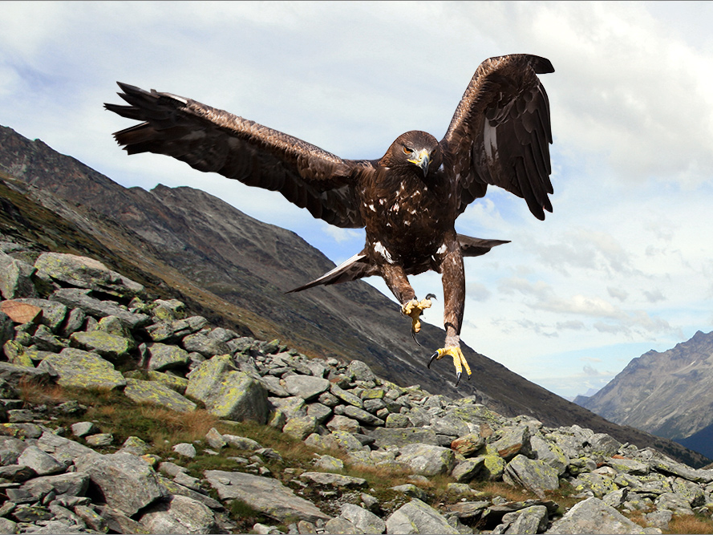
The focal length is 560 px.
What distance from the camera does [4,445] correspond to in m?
14.0

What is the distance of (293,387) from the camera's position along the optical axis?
84.8 feet

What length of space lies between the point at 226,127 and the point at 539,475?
2170cm

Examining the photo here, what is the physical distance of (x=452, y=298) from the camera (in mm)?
3542

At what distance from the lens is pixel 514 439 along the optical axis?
24.1m

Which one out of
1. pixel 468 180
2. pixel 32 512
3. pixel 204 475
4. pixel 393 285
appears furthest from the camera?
pixel 204 475

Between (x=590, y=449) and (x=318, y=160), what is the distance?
34380mm

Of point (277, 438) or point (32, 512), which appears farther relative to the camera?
point (277, 438)

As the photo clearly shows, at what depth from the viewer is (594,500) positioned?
16775mm

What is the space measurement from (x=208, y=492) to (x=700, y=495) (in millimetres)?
24847

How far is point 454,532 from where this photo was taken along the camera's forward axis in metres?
14.6

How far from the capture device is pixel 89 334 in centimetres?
2198

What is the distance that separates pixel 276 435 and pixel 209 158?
16.7 meters

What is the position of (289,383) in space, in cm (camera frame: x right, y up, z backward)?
(-317, -548, -2616)

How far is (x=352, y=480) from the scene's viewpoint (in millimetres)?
17469

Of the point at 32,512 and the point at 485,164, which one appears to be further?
the point at 32,512

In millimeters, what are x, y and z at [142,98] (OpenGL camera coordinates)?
(-1971, 1559, -5115)

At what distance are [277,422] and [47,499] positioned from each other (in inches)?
407

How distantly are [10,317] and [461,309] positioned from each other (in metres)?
22.3

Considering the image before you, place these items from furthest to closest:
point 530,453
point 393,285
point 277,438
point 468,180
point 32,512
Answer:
point 530,453 > point 277,438 > point 32,512 > point 468,180 > point 393,285

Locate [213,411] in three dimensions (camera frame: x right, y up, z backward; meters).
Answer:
(-5.32, -5.35, -20.69)

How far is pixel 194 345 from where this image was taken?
24.9 meters

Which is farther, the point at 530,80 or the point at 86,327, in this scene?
the point at 86,327
